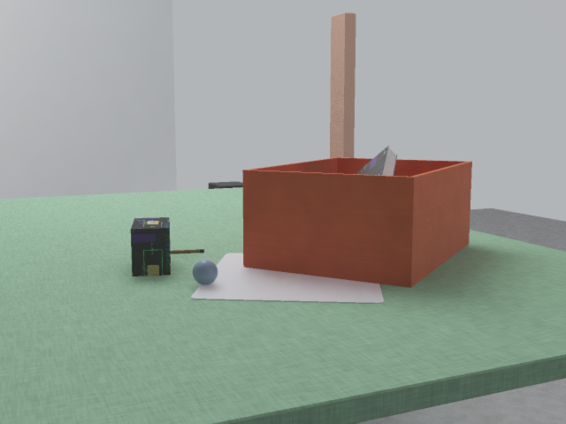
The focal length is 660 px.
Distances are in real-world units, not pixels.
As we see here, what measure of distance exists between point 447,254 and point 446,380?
56.5 centimetres

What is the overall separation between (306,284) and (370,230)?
13.1 centimetres

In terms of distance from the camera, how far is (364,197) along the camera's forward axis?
1024mm

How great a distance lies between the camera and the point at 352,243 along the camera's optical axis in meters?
1.044

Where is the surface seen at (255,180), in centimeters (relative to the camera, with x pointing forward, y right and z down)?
(111.3, -4.7, -5.3)

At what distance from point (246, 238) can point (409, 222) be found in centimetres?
29.4

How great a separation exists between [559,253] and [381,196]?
469mm

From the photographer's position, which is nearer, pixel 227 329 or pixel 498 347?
pixel 498 347

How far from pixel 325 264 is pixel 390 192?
0.165 metres

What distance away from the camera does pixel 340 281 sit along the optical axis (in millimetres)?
1047

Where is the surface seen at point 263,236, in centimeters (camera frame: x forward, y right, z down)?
(111.9, -3.2, 4.2)

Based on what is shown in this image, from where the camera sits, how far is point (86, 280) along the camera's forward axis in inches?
41.71

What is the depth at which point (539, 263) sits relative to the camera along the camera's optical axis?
118.3 cm

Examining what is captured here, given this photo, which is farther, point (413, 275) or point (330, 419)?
point (413, 275)

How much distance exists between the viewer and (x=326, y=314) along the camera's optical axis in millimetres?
875

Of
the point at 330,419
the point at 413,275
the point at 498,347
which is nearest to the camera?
the point at 330,419

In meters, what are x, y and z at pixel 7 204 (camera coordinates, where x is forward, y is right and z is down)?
(1.994, -0.841, -0.023)

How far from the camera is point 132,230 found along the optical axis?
107.4cm

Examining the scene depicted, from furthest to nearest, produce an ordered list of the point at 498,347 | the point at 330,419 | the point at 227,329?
the point at 227,329 > the point at 498,347 > the point at 330,419

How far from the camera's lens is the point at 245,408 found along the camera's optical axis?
59.3cm

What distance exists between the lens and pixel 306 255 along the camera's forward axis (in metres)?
1.085

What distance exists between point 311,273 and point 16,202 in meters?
1.301
